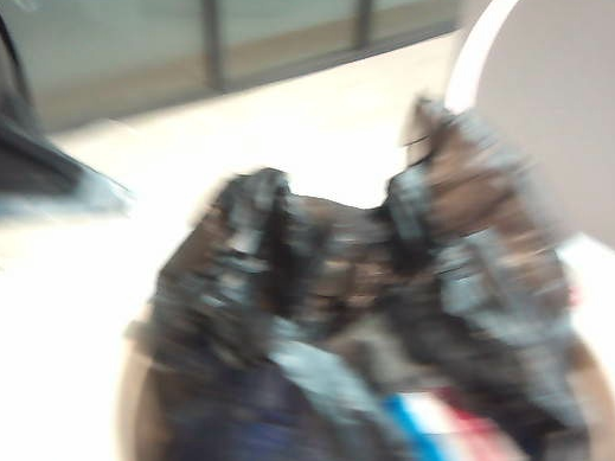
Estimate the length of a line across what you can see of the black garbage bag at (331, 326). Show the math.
Real span ≈ 18.6 cm
Edges: (152, 326), (569, 326)
Span in pixels = 569 - 152 = 417 px
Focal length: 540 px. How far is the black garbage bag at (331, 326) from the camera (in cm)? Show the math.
Depth = focal length · real span / span in pixels = 540 · 18.6 / 417 = 24.1 cm
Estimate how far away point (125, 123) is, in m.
2.819
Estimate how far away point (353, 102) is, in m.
2.987
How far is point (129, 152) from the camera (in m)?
2.575
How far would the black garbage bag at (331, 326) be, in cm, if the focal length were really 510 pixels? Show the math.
Depth = focal length · real span / span in pixels = 510 · 18.6 / 417 = 22.7 cm
